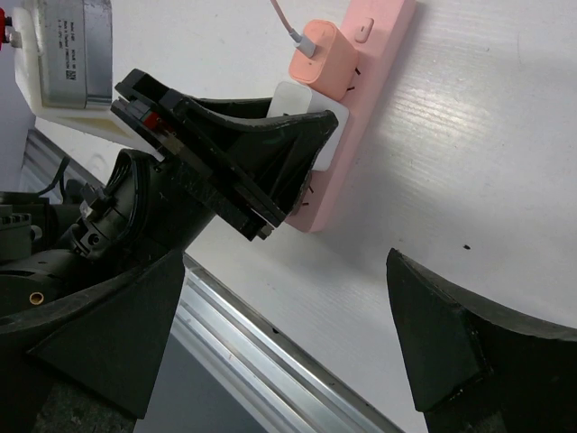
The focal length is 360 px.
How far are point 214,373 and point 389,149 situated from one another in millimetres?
307

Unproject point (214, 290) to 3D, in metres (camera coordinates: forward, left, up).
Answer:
(0.398, 0.091, -0.085)

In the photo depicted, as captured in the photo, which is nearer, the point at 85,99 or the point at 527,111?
the point at 85,99

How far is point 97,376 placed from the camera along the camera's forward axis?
8.7 centimetres

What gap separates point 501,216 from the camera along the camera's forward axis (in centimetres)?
24.1

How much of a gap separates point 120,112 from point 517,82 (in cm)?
24.2

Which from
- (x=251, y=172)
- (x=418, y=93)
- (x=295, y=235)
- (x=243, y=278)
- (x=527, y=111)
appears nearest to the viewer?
(x=251, y=172)

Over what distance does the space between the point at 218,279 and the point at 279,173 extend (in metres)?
0.212

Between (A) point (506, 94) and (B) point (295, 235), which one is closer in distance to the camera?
(A) point (506, 94)

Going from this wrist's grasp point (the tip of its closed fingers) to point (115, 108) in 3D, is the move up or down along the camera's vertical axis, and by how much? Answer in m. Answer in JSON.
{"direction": "up", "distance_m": 0.061}

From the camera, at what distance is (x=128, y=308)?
10.2cm

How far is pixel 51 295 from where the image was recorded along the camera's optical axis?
6.27 inches

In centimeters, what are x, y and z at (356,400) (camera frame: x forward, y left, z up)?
(30.4, -5.3, -16.0)

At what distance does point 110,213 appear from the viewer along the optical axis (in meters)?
0.190

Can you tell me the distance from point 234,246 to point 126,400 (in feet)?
0.917

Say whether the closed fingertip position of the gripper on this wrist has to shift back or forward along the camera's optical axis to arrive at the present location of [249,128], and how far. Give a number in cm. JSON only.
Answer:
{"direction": "forward", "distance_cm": 4.1}

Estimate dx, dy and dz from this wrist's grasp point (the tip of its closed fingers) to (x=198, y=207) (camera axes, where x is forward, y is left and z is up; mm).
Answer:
(50, 49, 23)

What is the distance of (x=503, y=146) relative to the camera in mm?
240

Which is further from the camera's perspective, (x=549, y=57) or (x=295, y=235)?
(x=295, y=235)

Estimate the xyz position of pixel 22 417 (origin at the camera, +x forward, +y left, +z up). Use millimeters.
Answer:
(68, 52, -39)

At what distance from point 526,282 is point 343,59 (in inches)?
7.81

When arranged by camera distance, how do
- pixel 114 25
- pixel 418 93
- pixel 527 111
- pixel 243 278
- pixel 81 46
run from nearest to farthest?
pixel 81 46
pixel 527 111
pixel 418 93
pixel 243 278
pixel 114 25

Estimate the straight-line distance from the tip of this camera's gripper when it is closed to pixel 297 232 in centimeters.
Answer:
18.6

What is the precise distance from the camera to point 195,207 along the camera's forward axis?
7.81 inches

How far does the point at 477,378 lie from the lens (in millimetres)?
73

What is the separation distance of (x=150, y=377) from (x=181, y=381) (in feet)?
1.177

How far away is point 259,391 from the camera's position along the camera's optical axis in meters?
0.363
